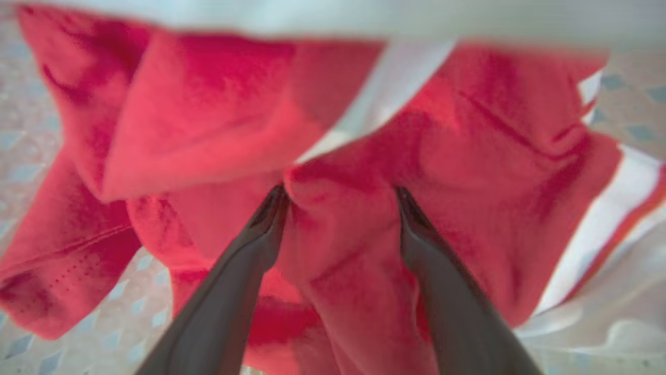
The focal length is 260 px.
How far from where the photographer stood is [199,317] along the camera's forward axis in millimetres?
59
